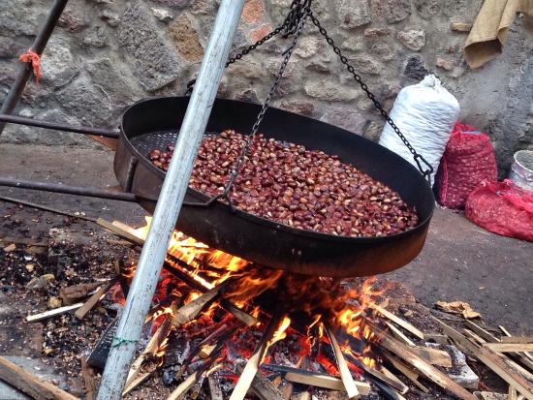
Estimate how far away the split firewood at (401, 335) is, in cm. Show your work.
Edges: (384, 320), (414, 346)
True size ≈ 20.2 cm
Apparent size = √((414 - 384)² + (346 - 320)²) = 40 px
Focal length ≈ 590 px
Distance from the camera = focal length × true size / apparent size = 590 × 20.2 / 40 = 297.9 cm
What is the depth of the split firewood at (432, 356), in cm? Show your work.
Edges: (409, 347), (451, 358)
True size ≈ 21.2 cm
Apparent size = √((451 - 409)² + (358 - 347)²) = 43 px
Distance from the camera = focal length × true size / apparent size = 590 × 21.2 / 43 = 290.9 cm
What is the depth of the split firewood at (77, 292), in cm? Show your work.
Edges: (59, 297), (101, 285)
True size ≈ 20.6 cm
Apparent size = √((101 - 59)² + (297 - 285)²) = 44 px
Distance from the camera = focal length × true size / apparent size = 590 × 20.6 / 44 = 276.2 cm
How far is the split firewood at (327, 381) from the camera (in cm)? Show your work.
Edges: (284, 374), (370, 390)
True size ≈ 37.6 cm
Apparent size = √((370 - 284)² + (390 - 374)²) = 87 px
Distance from the camera = focal length × true size / apparent size = 590 × 37.6 / 87 = 255.0 cm
